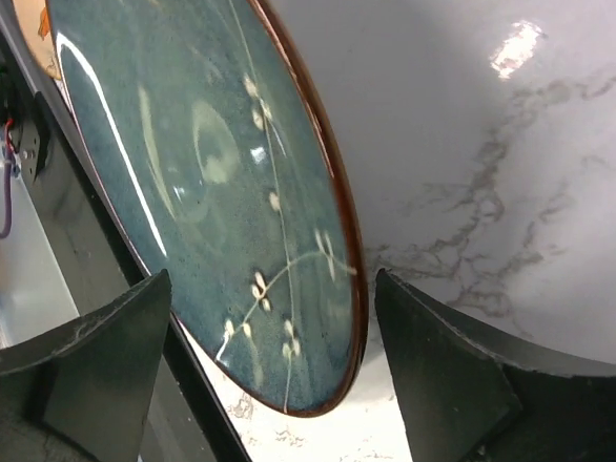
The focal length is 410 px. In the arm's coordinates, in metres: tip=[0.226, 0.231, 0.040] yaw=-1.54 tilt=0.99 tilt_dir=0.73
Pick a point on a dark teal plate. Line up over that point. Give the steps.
Dark teal plate: pixel (266, 268)
Going straight down, the gripper lands at: (326, 266)
Offset right in the image ≈ -0.020 m
Offset up in the image ≈ -0.001 m
Image right, in the arm's axes = (cos(yaw), sin(yaw)) = (cos(-1.54), sin(-1.54)) = (0.031, -1.000)
Image up, in the arm's axes = (-sin(yaw), cos(yaw)) = (1.000, 0.031)
Move = offset right * image right + offset up * image up = -0.020 * (0.031, -1.000) + (-0.001) * (1.000, 0.031) = (-0.002, 0.020) m
New position = tip + move = (0.226, 0.231) + (-0.002, 0.020) = (0.224, 0.251) m
Distance to move = sqrt((-0.002)^2 + 0.020^2) = 0.02010 m
Already lined up (within 0.02 m)? 0.02010 >= 0.02, so no
